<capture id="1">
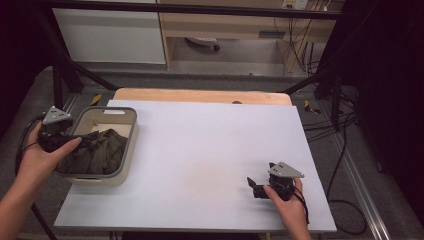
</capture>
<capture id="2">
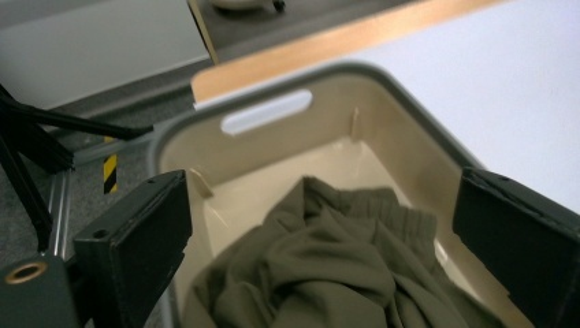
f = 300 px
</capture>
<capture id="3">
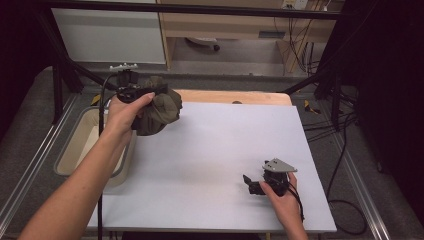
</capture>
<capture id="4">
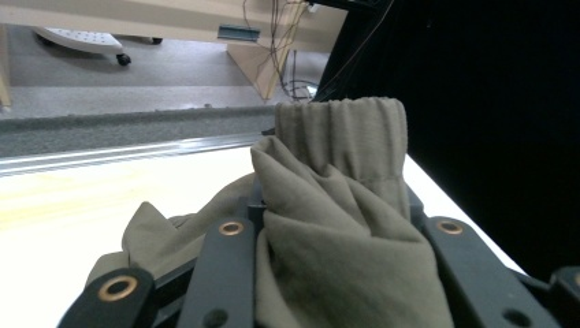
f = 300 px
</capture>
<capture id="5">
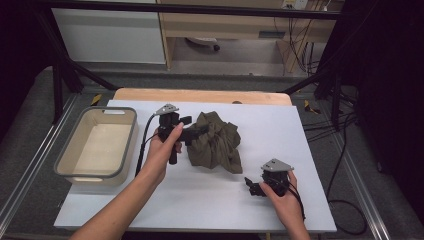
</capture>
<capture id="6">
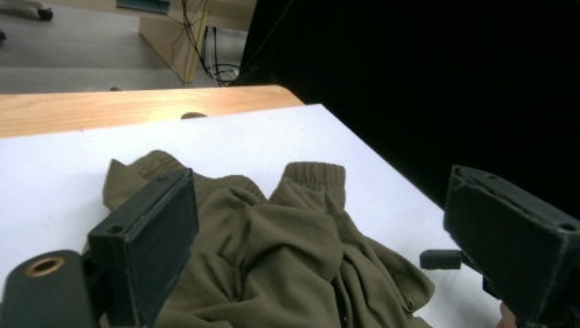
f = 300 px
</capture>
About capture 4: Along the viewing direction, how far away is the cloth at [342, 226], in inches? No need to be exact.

Close to 3 inches.

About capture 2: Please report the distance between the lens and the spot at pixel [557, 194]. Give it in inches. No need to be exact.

Estimated at 10 inches.

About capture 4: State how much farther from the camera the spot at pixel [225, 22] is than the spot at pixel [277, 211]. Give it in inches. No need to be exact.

Something like 50 inches.

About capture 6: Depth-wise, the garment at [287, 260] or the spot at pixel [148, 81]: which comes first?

The garment at [287, 260] is nearer the lens.

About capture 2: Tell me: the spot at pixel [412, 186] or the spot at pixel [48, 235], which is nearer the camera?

The spot at pixel [412, 186] sits closer.

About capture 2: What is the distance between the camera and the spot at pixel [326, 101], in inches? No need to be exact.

Roughly 11 inches from the viewpoint.

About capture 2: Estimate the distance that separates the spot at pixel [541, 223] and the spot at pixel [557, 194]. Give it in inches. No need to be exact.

About 10 inches, straight-line.

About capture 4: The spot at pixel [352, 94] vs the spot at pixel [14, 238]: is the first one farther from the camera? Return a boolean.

True

